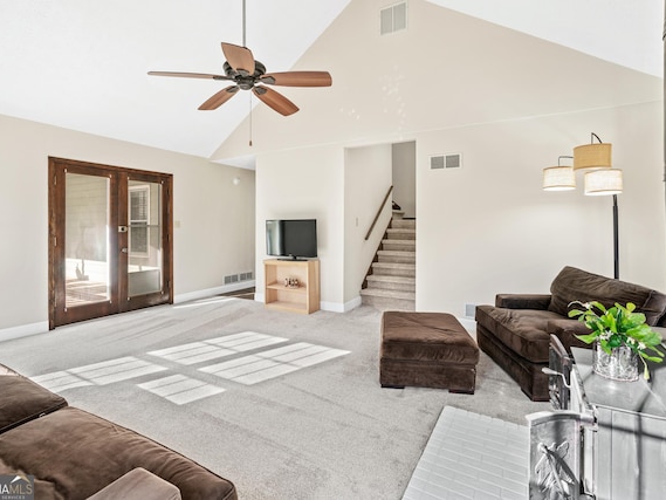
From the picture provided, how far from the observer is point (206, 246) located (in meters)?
6.56

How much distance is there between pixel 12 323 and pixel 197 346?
2421 mm

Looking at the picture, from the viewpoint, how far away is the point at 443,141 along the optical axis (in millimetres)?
4443

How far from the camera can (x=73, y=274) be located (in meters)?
4.71

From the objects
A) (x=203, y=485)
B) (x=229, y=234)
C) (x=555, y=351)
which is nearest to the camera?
(x=203, y=485)

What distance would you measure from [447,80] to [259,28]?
262 centimetres

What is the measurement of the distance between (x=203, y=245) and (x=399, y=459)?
18.3 ft

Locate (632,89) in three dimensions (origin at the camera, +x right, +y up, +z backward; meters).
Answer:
(3.14, 1.68, -3.49)

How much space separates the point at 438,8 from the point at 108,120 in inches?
186

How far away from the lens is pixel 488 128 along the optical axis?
4161 millimetres

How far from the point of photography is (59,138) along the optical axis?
14.7ft

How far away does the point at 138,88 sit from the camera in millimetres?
4428

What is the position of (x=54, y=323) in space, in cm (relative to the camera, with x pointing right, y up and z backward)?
(-375, -99, -450)

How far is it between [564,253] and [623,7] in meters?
2.36

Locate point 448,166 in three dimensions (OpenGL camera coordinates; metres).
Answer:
(1.53, 1.10, -4.41)

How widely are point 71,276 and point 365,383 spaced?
441 cm

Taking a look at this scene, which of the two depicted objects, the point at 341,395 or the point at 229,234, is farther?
the point at 229,234

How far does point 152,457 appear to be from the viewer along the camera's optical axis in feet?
3.99

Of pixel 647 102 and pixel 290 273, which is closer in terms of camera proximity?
pixel 647 102

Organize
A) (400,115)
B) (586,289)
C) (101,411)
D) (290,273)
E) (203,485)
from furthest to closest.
(290,273), (400,115), (586,289), (101,411), (203,485)

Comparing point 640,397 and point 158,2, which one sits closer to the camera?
point 640,397

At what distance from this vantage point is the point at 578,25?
335 centimetres

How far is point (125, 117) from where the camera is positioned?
4788mm
